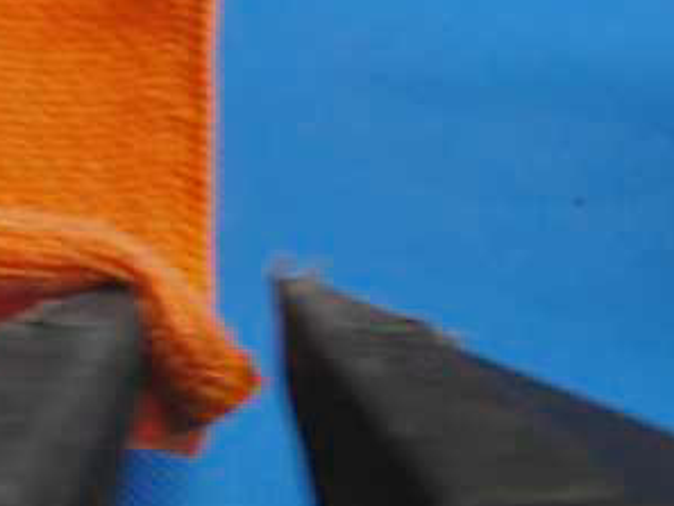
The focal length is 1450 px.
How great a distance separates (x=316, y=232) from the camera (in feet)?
0.79

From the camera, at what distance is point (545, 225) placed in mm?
255

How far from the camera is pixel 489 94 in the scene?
0.858 feet

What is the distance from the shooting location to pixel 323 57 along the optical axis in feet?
0.83

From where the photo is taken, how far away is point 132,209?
0.23 m

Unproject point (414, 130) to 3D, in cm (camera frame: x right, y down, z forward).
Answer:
(1.3, -2.1, 25.4)

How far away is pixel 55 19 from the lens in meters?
0.24

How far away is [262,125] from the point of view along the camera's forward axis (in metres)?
0.25

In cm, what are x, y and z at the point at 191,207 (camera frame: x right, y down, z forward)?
(-2.3, -0.7, 22.9)

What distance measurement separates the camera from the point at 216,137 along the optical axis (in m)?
0.24

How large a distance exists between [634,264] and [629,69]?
39 mm

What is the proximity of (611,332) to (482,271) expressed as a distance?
24 mm

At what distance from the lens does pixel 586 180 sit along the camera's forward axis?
0.26 metres

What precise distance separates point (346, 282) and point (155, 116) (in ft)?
0.14

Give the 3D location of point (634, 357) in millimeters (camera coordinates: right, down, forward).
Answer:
(50, 18, 251)

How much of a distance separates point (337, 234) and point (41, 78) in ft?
0.18
